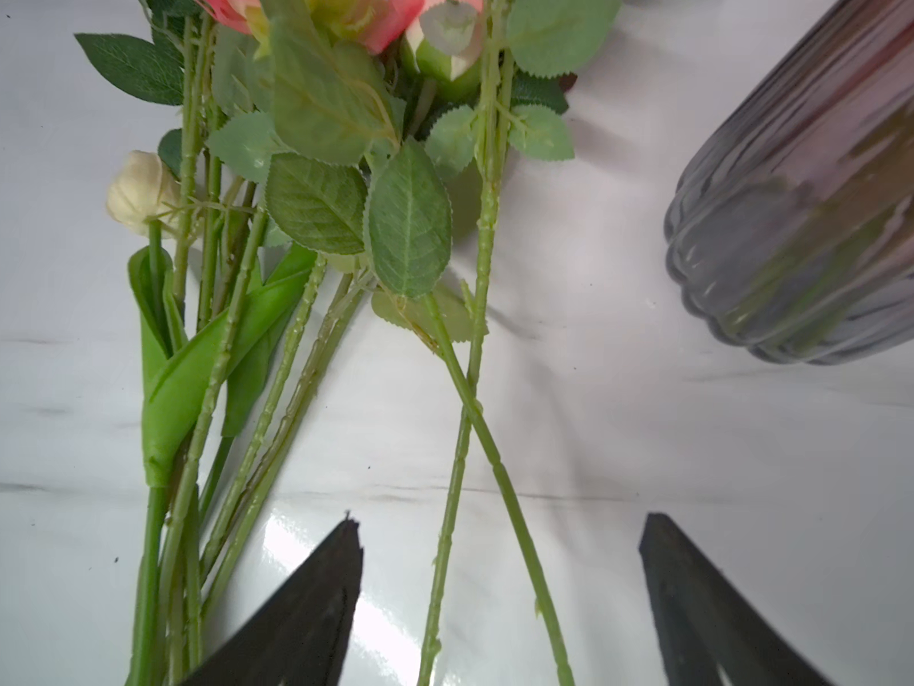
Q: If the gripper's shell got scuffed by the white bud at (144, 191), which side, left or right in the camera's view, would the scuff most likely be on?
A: left
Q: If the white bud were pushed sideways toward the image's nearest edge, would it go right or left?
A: left
